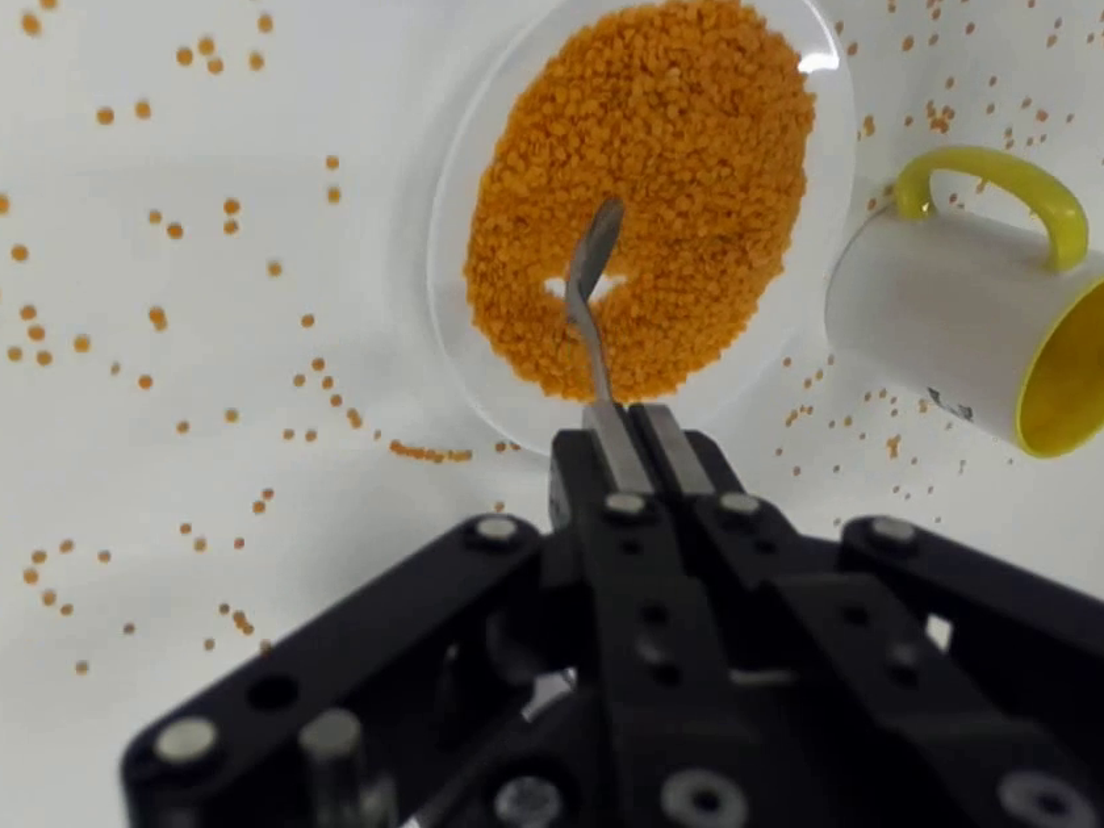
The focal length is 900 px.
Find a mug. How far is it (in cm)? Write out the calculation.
Pixel: (1006, 323)
Endpoints: (940, 405), (1065, 188)
Span in the image = √((1065 − 940)² + (405 − 188)²) = 250 px
Actual span ≈ 9.5 cm
Distance = focal length × actual span / span in the image = 900 × 9.5 / 250 = 34.2 cm
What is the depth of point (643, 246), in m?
0.333
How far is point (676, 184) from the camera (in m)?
0.320
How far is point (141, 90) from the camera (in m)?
0.246
